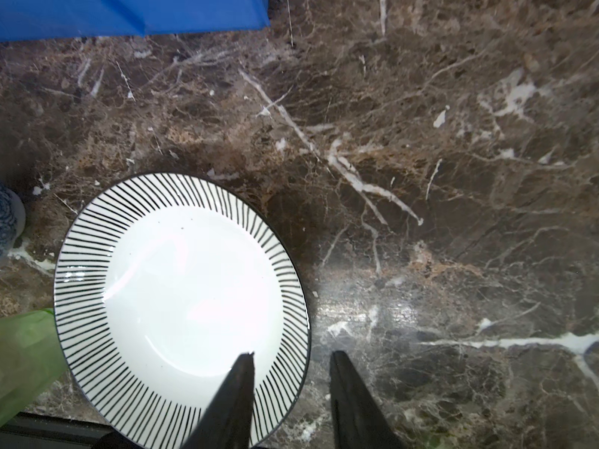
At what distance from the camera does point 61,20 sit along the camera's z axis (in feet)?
0.585

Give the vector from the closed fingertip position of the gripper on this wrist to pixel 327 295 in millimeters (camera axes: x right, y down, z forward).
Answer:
(25, 2, 105)

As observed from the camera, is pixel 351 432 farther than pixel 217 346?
No

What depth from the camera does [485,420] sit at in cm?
19.3

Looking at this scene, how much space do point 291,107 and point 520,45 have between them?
153 millimetres

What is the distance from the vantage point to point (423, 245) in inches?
7.32

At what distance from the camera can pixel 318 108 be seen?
18.6 centimetres

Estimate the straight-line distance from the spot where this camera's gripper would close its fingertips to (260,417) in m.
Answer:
0.122

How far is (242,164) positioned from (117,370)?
0.629 feet

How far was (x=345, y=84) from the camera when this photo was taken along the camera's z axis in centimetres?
18.2

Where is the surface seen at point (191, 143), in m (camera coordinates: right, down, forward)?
(-0.088, -0.062, 0.203)

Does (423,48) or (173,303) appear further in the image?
(173,303)

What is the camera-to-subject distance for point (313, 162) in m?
0.191

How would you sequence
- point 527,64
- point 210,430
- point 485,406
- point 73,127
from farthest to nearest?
point 73,127 > point 485,406 > point 527,64 > point 210,430

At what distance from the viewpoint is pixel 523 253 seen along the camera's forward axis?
0.177 metres

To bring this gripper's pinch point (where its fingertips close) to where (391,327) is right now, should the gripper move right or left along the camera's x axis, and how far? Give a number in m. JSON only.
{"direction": "right", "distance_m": 0.073}

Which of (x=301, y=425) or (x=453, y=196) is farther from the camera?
(x=301, y=425)

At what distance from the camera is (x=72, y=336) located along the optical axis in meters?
0.194

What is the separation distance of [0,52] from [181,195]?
0.229m

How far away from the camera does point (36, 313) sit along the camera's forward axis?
0.223m

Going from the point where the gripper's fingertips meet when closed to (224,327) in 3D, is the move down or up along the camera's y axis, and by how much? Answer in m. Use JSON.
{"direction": "down", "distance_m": 0.029}

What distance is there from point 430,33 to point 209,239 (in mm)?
208

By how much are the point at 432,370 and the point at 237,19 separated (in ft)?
0.909

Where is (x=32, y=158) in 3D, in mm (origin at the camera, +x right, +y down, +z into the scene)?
(-250, -58, 227)

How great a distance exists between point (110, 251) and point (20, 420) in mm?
232

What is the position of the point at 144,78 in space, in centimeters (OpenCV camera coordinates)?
(-12.9, -11.3, 20.3)

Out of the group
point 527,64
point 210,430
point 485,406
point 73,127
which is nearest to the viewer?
point 210,430
